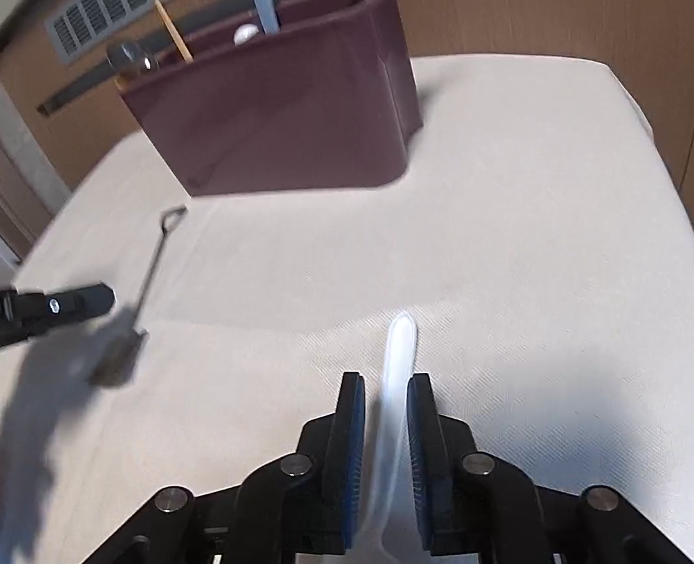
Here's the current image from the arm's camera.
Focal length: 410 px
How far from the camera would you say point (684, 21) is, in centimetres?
about 20.5 cm
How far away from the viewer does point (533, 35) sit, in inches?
about 11.1 in
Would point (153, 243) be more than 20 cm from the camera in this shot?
yep
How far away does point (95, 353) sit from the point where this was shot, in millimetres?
about 224 mm
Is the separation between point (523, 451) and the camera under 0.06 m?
nope
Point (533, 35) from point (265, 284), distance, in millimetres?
about 304 mm
